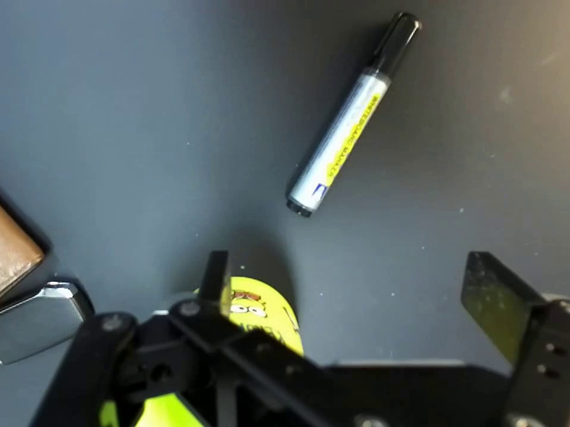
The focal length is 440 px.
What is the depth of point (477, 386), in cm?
8.9
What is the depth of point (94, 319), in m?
0.107
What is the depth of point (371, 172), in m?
0.275
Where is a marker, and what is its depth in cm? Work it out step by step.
Position in the image: (355, 112)
Edge pixels: (342, 106), (367, 122)
Size in pixels = sqrt((367 - 342)**2 + (122 - 106)**2) = 30 px
Physical size ~ 1.7 cm
Distance = focal length * physical size / size in pixels = 440 * 1.7 / 30 = 24.9 cm
